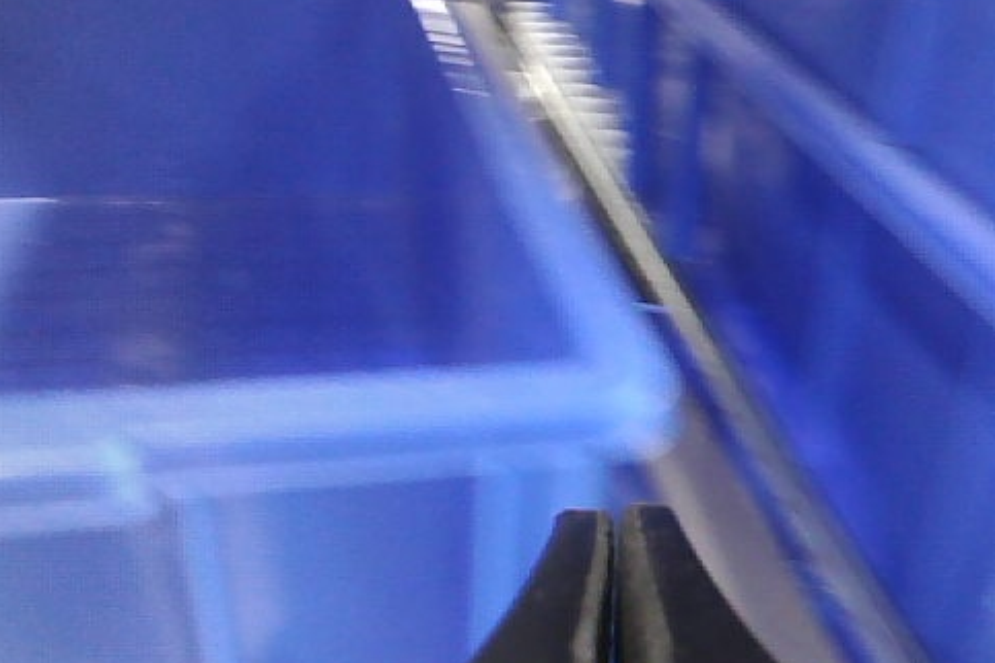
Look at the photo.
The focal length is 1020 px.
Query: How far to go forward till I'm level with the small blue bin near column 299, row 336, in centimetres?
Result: Around 39.6 centimetres to go.
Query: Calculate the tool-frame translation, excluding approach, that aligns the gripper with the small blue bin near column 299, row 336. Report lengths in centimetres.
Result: Shift 15.8 centimetres left and 12.3 centimetres down.
